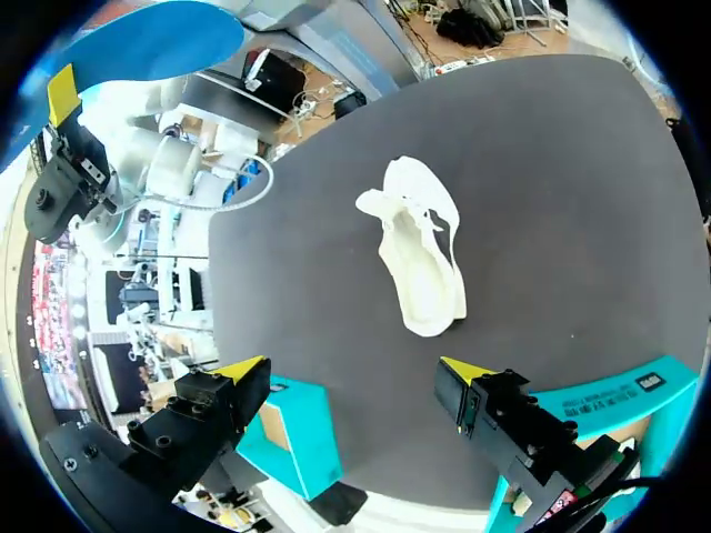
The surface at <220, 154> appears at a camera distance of 1.672 m.
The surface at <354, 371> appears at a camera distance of 0.463 m.
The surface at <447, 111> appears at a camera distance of 0.354 m.
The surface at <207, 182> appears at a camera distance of 2.935 m.
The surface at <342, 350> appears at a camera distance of 0.481 m.
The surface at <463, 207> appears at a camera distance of 0.348 m.
